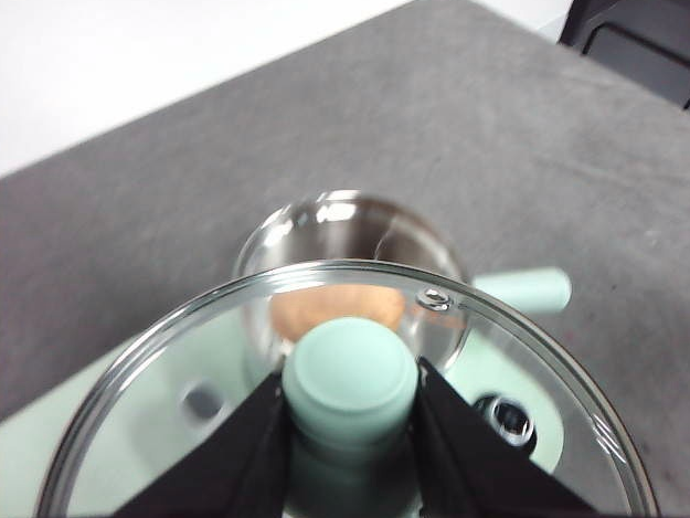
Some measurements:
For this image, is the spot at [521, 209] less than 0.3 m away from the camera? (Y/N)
N.
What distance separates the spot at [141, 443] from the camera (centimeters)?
27
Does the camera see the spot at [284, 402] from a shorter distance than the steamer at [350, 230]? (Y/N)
Y.
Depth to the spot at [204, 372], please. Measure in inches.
7
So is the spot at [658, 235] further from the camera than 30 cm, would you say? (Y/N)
Y.
